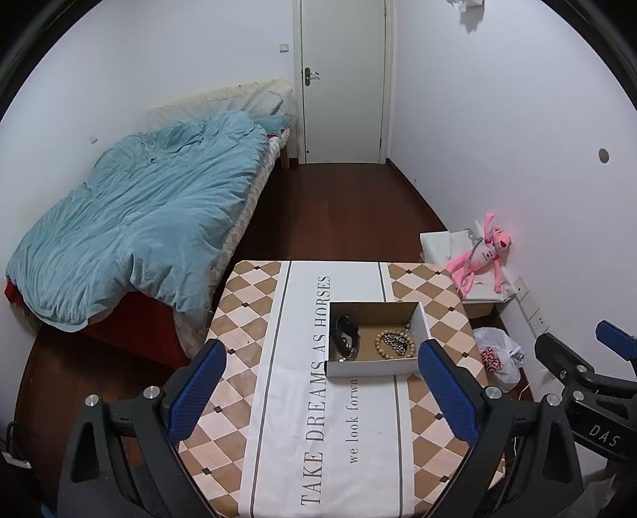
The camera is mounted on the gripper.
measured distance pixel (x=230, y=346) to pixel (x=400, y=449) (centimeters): 36.4
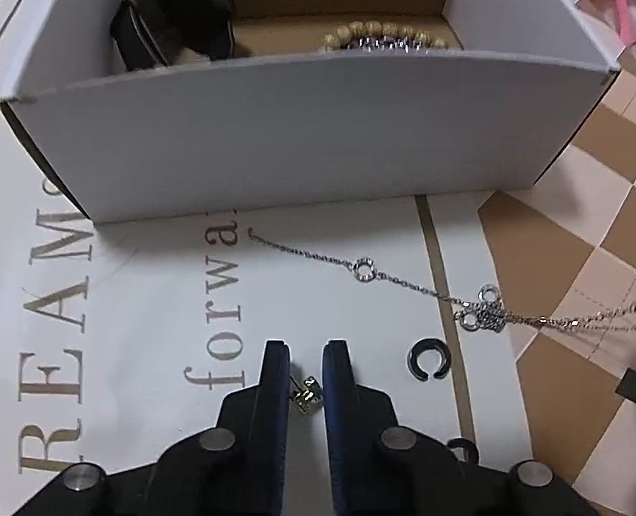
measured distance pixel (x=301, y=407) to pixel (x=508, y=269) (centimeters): 9.0
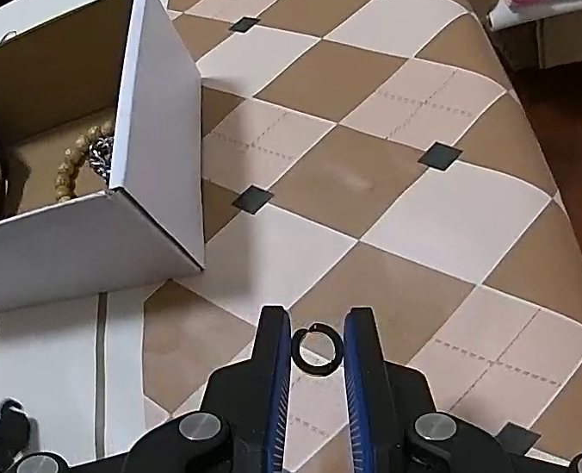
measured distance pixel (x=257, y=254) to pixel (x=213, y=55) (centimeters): 12.9
